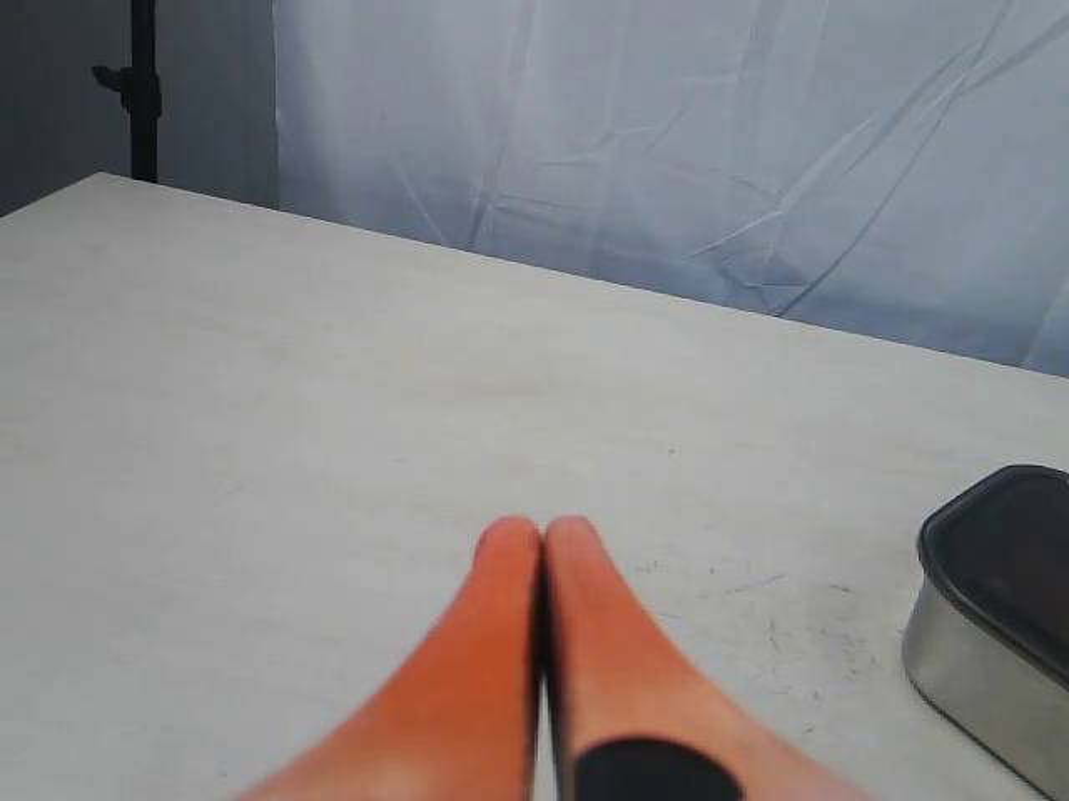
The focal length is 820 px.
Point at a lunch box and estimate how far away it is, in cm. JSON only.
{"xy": [977, 676], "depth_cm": 33.7}
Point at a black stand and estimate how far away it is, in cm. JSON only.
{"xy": [139, 84], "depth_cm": 72.7}
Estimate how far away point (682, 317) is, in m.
0.672
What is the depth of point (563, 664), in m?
0.085
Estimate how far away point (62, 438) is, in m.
0.416
